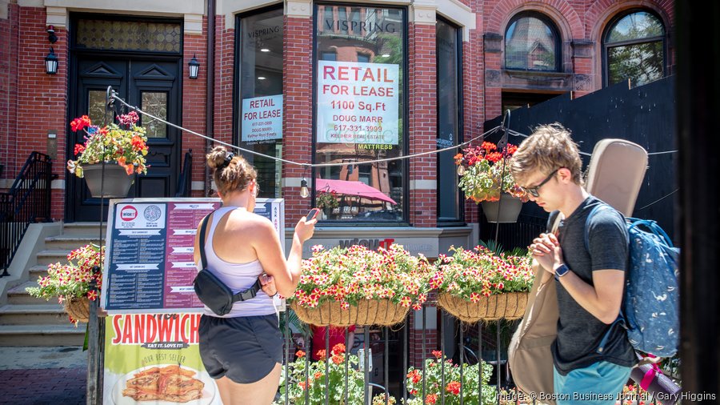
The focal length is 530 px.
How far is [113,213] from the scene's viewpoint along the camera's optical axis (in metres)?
3.87

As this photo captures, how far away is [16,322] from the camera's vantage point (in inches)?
280

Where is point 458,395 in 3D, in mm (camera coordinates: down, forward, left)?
(1533, 4234, -784)

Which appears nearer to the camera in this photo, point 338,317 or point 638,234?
point 638,234

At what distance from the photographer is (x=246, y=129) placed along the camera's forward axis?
900cm

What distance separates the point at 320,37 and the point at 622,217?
7268 millimetres

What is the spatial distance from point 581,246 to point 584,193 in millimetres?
233

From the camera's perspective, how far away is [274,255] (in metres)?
2.57

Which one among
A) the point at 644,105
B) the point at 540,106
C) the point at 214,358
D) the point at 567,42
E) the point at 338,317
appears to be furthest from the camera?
the point at 567,42

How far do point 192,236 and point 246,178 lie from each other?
4.52 ft

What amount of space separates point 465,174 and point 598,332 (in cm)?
473

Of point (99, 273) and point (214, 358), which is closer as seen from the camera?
point (214, 358)

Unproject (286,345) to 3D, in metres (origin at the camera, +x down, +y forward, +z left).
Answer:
(1.01, 3.79, 0.52)

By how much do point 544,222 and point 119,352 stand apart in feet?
19.9

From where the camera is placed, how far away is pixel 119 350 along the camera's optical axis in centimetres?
383

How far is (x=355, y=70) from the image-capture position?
8.62m

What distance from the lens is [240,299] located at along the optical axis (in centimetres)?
254

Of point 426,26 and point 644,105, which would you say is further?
point 426,26

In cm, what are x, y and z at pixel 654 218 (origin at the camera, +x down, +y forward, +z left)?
(18, 608, -335)

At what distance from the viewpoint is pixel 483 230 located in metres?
9.66

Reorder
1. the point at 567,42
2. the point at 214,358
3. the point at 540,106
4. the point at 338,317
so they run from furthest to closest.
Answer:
the point at 567,42 > the point at 540,106 > the point at 338,317 > the point at 214,358

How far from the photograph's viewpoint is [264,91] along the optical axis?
8938 millimetres

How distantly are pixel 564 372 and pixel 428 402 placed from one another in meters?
2.18
